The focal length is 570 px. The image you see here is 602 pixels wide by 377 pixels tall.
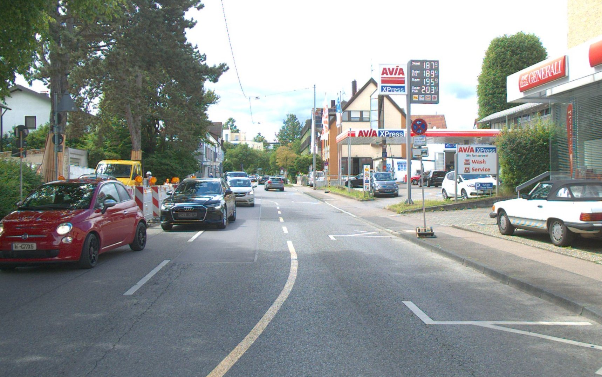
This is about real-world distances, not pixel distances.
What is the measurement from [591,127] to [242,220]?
1120cm

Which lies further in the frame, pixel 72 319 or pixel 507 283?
pixel 507 283

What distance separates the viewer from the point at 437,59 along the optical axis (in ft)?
83.7

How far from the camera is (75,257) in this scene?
31.3ft

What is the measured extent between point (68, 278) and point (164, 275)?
1.41 meters

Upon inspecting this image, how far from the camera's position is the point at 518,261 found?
9892mm

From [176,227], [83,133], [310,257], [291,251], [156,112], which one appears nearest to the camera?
[310,257]

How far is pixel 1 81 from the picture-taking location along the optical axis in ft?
49.9

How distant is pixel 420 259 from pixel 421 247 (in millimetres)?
2048

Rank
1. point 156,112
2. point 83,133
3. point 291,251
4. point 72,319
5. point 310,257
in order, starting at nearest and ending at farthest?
point 72,319
point 310,257
point 291,251
point 83,133
point 156,112

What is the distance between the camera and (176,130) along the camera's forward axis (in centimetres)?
4551

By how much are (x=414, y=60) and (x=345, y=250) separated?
15.7m

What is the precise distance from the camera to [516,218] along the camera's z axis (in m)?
13.4

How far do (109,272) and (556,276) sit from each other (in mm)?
6975

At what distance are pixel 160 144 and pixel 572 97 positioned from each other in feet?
155

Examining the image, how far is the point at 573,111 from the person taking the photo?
14201 millimetres

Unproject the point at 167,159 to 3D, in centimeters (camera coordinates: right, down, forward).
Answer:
(-1209, -252, 5167)

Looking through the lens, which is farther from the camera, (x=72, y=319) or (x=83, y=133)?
(x=83, y=133)

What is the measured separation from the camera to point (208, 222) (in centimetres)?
1678

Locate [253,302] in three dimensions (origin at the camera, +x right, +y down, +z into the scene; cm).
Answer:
(-58, 133, 702)

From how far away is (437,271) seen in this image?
377 inches

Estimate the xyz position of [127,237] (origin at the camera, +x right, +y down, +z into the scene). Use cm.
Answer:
(-345, 93, 1137)

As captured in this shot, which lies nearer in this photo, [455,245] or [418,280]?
[418,280]
